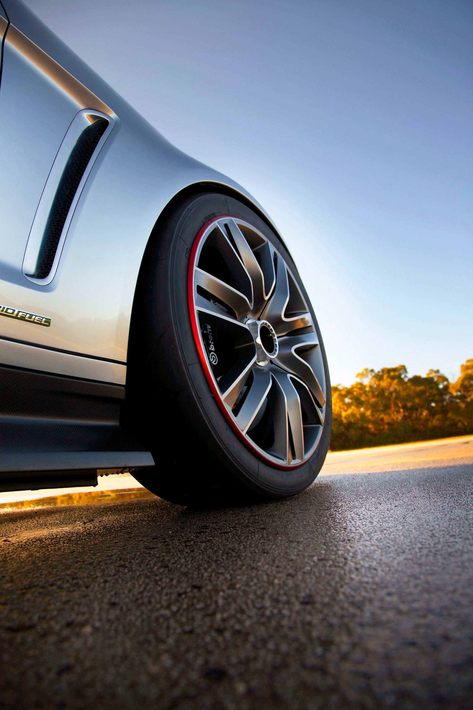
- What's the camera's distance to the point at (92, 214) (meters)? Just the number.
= 0.877
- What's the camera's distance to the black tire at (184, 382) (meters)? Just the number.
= 0.908
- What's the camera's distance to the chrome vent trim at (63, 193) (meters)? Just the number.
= 0.862
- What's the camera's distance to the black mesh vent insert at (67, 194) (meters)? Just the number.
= 0.866
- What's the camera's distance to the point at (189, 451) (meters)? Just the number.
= 0.927
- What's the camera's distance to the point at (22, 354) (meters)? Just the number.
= 0.766
